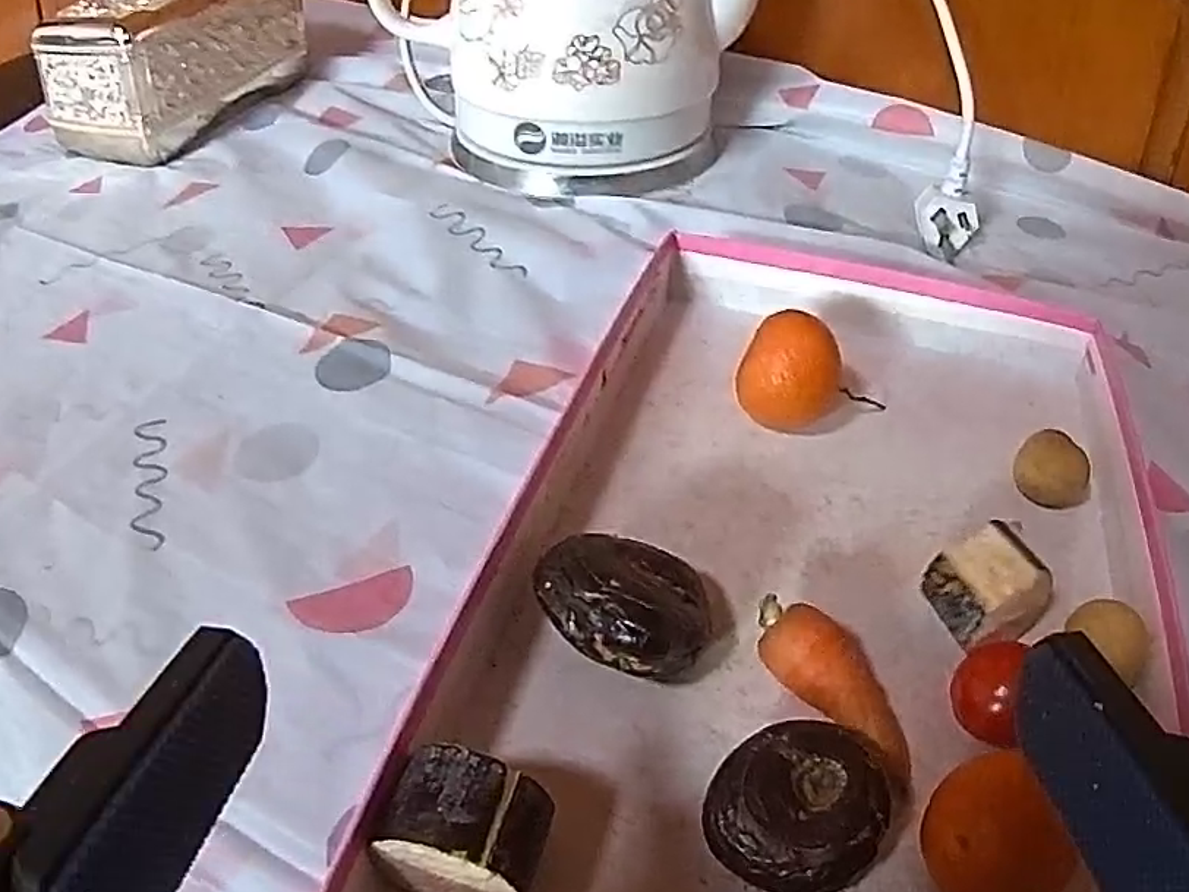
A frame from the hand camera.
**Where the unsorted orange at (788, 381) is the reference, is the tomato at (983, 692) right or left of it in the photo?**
right

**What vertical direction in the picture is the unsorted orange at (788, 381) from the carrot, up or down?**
up

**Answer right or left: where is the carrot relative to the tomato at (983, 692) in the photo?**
left

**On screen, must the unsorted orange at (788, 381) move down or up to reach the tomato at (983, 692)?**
down

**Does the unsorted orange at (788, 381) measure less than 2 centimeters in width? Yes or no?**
No

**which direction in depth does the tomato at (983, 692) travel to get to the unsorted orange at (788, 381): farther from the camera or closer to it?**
farther

